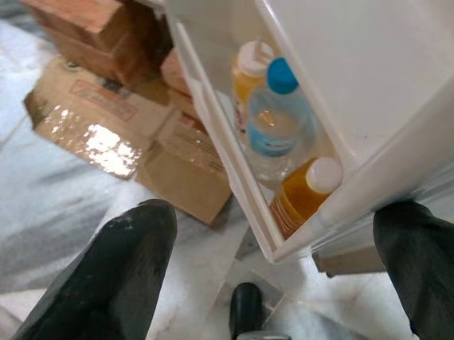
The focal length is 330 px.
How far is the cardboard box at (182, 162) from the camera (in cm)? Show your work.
Actual size ~ 22.1 cm
Opposite edges: (155, 143), (230, 194)
Size in pixels = sqrt((230 - 155)**2 + (194 - 143)**2) = 91 px
Depth = focal length * actual size / size in pixels = 330 * 22.1 / 91 = 80.1 cm
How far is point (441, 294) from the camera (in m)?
0.067
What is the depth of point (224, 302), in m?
0.690
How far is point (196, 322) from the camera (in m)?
0.680
